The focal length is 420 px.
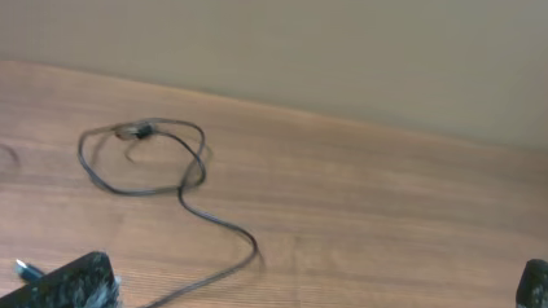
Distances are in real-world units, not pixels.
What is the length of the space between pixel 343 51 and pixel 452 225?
29.9 cm

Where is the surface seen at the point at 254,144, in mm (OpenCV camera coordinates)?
(-24, -13, 558)

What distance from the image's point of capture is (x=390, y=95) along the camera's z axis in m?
0.664

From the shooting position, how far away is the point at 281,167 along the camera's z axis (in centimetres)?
52.4

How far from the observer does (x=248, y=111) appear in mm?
625

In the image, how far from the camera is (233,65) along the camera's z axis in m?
0.639

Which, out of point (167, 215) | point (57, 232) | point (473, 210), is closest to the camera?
point (57, 232)

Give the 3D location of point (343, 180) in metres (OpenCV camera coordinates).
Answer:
(0.089, 0.033, 0.527)

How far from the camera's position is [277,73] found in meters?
0.645

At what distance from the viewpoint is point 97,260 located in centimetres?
9.5

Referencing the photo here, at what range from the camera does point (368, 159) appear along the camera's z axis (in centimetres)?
57.6

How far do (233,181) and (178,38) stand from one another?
0.839 ft

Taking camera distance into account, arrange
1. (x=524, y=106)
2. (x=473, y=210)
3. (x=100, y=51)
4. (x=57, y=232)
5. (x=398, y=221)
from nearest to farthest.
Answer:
(x=57, y=232)
(x=398, y=221)
(x=473, y=210)
(x=100, y=51)
(x=524, y=106)

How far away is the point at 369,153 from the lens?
594 millimetres

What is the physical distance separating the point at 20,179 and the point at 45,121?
10.8 centimetres

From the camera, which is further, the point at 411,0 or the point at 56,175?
the point at 411,0

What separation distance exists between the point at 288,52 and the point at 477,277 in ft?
1.302

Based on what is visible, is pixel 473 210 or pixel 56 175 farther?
pixel 473 210

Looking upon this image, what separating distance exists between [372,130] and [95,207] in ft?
1.345

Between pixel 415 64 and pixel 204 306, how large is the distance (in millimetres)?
477

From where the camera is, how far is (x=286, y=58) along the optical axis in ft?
2.074

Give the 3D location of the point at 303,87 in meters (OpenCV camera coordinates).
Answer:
(0.048, -0.105, 0.657)

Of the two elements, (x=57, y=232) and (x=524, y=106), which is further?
(x=524, y=106)
